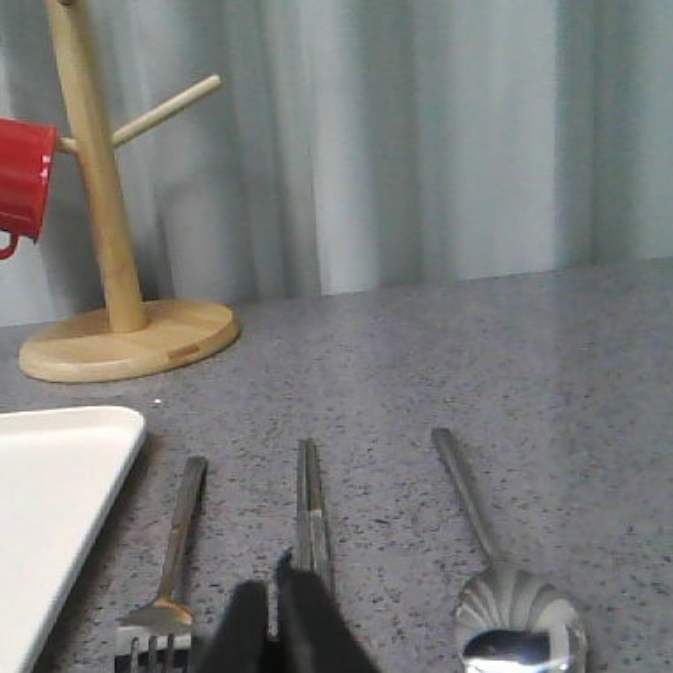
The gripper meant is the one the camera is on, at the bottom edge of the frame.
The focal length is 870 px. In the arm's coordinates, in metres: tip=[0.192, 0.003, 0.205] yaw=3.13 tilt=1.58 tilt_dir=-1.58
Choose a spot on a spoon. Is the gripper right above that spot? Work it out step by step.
Spoon: at (521, 635)
Going straight down, the gripper lands: below the image
Offset right in the image ~ 0.060 m
Offset up in the image ~ 0.117 m
Image right, in the arm's axes = (cos(yaw), sin(yaw)) = (cos(3.13), sin(3.13)) = (-1.000, 0.012)
Image up, in the arm's axes = (-sin(yaw), cos(yaw)) = (-0.012, -1.000)
Move = offset right * image right + offset up * image up = 0.060 * (-1.000, 0.012) + 0.117 * (-0.012, -1.000) = (-0.061, -0.116) m
Goal = tip + move = (0.192, 0.003) + (-0.061, -0.116) = (0.131, -0.113) m
Length of the move = sqrt((-0.061)**2 + (-0.116)**2) = 0.131 m
Lined up (within 0.02 m)? 0.131 >= 0.02, so no
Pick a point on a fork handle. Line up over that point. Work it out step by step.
Fork handle: at (195, 467)
Going straight down, the gripper lands: below the image
Offset right in the image ~ -0.049 m
Offset up in the image ~ 0.268 m
Image right, in the arm's axes = (cos(yaw), sin(yaw)) = (cos(3.13), sin(3.13)) = (-1.000, 0.012)
Image up, in the arm's axes = (-sin(yaw), cos(yaw)) = (-0.012, -1.000)
Move = offset right * image right + offset up * image up = -0.049 * (-1.000, 0.012) + 0.268 * (-0.012, -1.000) = (0.046, -0.269) m
Goal = tip + move = (0.192, 0.003) + (0.046, -0.269) = (0.238, -0.266) m
Length of the move = sqrt(0.046**2 + (-0.269)**2) = 0.273 m
Lined up before moving (within 0.02 m)? 0.273 >= 0.02, so no
